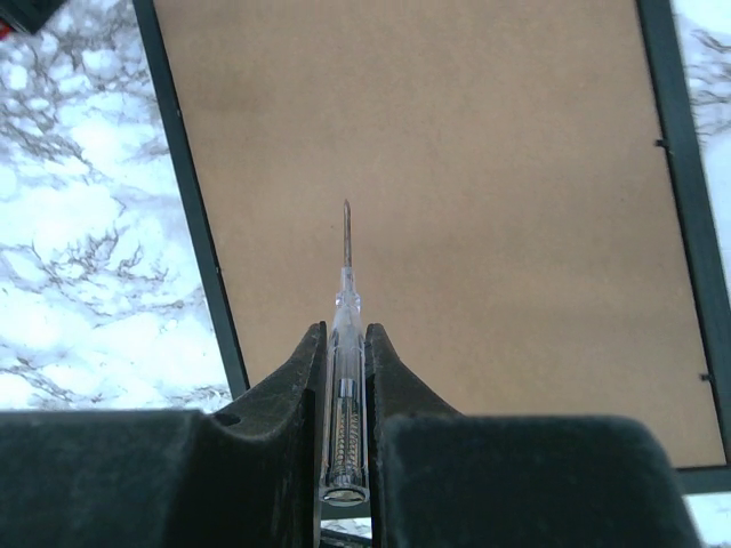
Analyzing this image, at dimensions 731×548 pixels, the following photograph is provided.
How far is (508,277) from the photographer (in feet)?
0.973

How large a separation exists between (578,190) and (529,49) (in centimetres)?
9.4

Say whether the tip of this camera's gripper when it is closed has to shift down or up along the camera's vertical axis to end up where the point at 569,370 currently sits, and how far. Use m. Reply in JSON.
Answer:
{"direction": "down", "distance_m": 0.042}

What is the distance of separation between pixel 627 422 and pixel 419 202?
276 mm

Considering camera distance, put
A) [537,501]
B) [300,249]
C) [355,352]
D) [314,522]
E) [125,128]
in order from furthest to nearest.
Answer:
[125,128] → [300,249] → [355,352] → [314,522] → [537,501]

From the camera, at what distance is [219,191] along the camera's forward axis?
33.6 cm

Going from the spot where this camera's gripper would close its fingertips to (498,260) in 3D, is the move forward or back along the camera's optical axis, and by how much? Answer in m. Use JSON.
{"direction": "forward", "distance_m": 0.148}

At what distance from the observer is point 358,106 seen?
0.995ft

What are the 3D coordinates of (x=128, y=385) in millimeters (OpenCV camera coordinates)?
(-212, 95, 390)

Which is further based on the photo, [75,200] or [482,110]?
[75,200]

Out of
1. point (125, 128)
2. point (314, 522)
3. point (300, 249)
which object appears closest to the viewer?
point (314, 522)

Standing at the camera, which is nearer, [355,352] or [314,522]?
[314,522]

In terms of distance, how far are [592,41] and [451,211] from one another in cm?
13.2

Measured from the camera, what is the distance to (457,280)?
30.3 centimetres

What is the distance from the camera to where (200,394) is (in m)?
0.371

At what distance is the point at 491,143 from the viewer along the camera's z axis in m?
0.290

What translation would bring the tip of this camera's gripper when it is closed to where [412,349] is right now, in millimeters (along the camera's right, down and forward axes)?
(37, 32, 166)

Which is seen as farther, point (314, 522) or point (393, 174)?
point (393, 174)

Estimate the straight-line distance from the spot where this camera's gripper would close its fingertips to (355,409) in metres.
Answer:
0.041

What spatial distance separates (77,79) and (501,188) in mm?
356

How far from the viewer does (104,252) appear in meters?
0.381

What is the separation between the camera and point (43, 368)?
414mm

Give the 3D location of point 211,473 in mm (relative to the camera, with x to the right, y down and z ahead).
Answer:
(-15, 19, 42)

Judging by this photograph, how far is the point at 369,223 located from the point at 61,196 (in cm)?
28.2

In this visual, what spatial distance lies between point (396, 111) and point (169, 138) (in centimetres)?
17.5

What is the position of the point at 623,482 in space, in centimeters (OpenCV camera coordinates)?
(1.8, 1.4, 3.1)

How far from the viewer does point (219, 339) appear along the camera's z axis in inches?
13.69
